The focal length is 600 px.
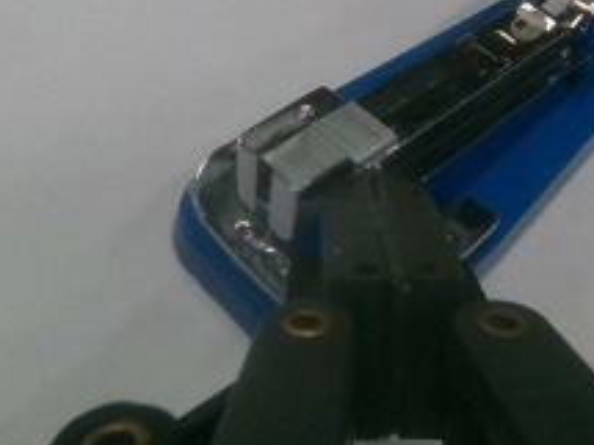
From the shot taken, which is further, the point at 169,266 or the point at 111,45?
the point at 111,45

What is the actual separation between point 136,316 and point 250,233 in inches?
1.18

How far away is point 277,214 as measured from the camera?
9.0 centimetres

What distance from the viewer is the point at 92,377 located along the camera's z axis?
0.380 ft

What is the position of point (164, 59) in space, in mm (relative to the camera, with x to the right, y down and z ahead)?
(-38, -46, 169)

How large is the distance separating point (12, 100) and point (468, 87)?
0.115 meters

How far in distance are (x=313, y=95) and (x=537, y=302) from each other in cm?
6.9

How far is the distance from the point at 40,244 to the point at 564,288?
0.116 metres

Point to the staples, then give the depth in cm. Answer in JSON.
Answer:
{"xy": [313, 156], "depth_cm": 9.0}

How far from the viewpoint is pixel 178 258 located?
131 millimetres

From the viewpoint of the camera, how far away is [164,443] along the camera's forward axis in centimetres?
5.9

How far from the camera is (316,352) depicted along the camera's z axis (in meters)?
0.066

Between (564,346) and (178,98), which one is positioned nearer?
(564,346)

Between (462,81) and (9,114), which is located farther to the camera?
(9,114)

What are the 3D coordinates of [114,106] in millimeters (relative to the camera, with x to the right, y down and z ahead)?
(-48, -31, 158)

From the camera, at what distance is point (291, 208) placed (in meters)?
0.088

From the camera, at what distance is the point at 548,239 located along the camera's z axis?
14.1cm

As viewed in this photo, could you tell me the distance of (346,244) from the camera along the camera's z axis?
81 mm
